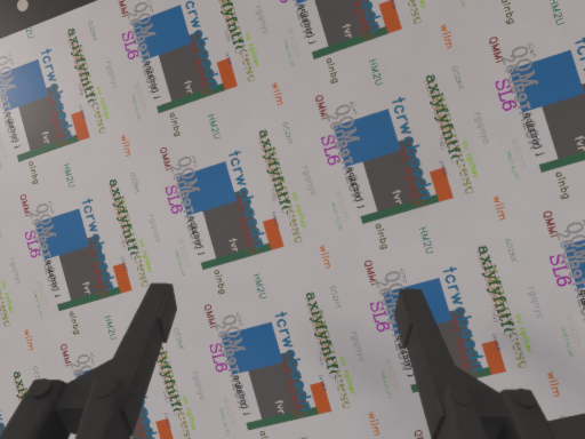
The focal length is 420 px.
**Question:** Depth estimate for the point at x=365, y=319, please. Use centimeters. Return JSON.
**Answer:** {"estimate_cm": 16.2}

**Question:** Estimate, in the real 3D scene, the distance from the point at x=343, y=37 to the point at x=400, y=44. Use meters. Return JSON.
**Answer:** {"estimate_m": 0.022}

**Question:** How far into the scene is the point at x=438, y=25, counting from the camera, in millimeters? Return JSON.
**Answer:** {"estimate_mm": 157}

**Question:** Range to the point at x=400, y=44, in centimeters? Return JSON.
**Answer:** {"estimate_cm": 15.9}

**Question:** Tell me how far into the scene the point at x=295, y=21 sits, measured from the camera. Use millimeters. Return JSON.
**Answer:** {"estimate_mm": 165}

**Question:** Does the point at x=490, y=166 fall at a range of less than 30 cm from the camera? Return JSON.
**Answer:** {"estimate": true}

